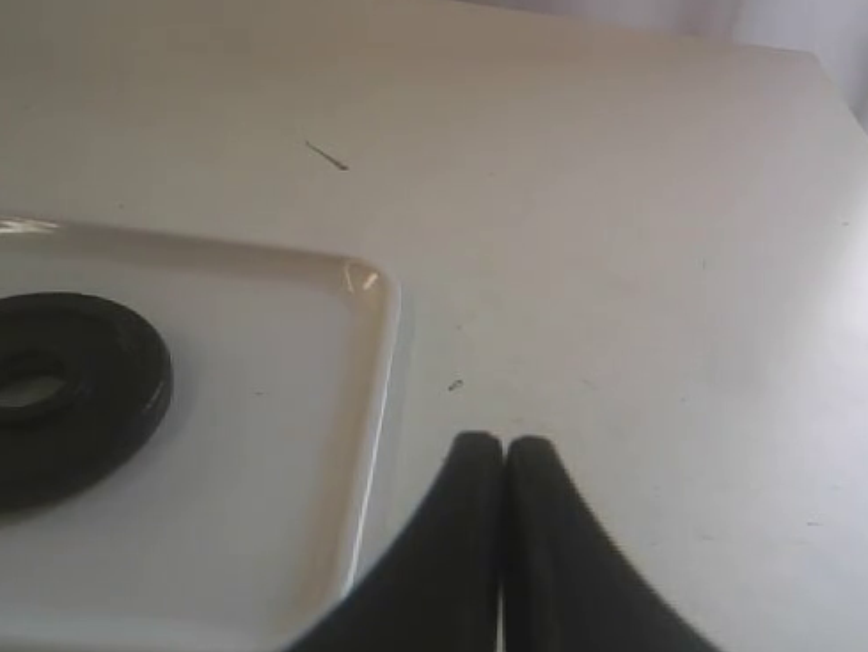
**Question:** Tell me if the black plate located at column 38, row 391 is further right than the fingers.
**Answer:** nope

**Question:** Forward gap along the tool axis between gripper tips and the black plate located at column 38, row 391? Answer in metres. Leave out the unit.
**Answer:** 0.185

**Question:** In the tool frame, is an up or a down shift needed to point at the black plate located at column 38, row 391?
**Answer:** down

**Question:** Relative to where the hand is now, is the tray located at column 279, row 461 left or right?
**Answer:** left

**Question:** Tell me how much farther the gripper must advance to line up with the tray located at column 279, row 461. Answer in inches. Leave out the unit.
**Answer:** 7.0

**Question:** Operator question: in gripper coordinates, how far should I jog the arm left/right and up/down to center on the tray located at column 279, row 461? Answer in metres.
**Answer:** 0.081 to the left; 0.110 down

